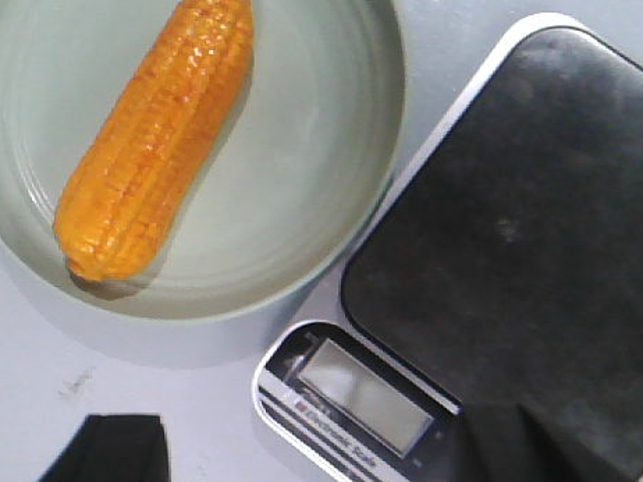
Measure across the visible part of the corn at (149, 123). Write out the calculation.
Physical size: about 4.1 cm
Endpoints: (115, 106), (208, 154)
Size in pixels = sqrt((208 - 115)^2 + (154 - 106)^2) = 105 px
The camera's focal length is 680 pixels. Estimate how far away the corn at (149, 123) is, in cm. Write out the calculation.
Distance from the camera = focal length * physical size / size in pixels = 680 * 4.1 / 105 = 26.6 cm
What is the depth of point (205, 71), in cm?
27.0
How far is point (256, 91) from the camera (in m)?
0.30
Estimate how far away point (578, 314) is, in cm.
25.8
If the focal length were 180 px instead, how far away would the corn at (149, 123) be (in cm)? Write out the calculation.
Distance from the camera = focal length * physical size / size in pixels = 180 * 4.1 / 105 = 7.0 cm
